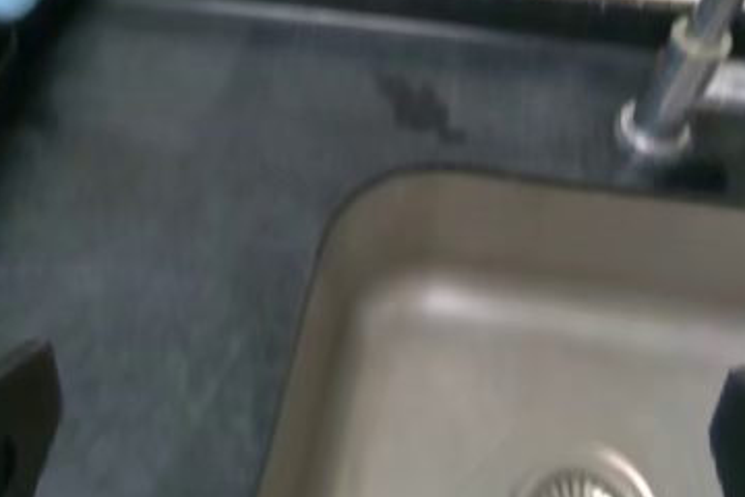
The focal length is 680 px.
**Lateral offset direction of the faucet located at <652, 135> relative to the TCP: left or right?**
Right.

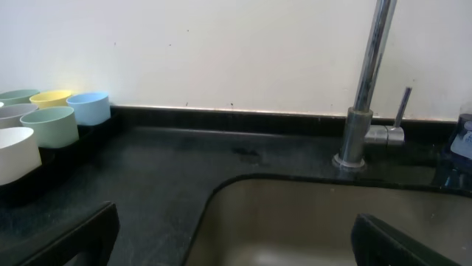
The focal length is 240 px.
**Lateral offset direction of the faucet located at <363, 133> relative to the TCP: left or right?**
Right.

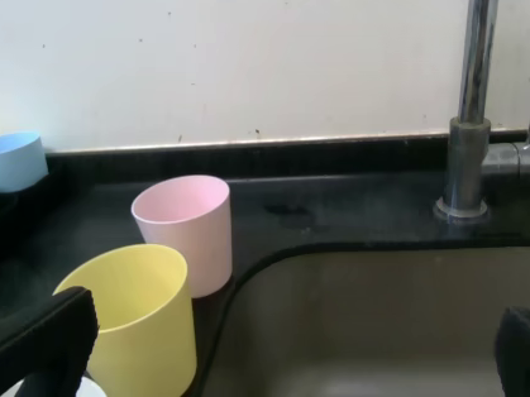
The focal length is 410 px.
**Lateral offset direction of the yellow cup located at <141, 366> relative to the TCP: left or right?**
Left.

